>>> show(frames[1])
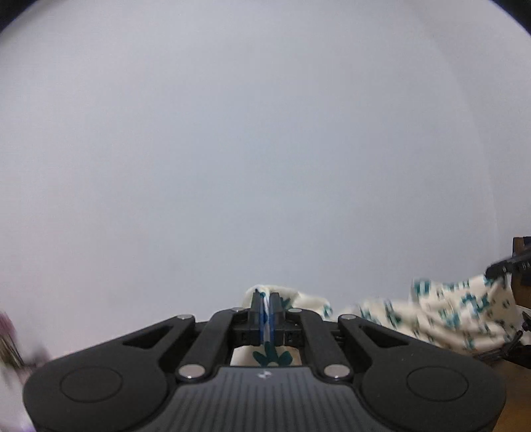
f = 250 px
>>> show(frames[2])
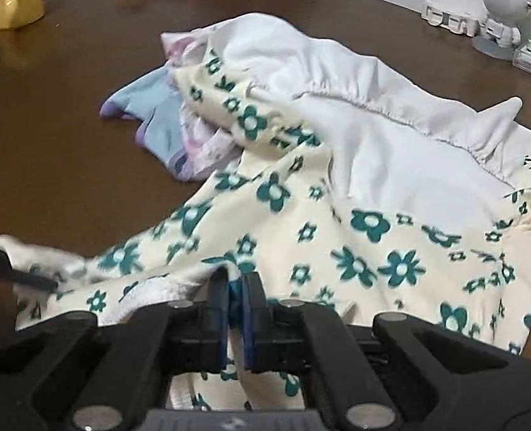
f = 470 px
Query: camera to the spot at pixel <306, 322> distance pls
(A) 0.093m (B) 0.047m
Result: (A) 0.093m
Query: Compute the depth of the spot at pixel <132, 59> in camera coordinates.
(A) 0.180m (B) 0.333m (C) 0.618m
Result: (C) 0.618m
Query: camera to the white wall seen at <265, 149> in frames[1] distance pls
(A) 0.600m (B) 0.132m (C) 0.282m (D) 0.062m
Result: (A) 0.600m
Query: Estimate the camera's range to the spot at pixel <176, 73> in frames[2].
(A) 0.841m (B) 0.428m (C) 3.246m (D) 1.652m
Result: (B) 0.428m
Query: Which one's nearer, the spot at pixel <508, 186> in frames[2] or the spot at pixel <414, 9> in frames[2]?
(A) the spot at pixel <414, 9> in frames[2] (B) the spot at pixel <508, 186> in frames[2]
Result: (B) the spot at pixel <508, 186> in frames[2]
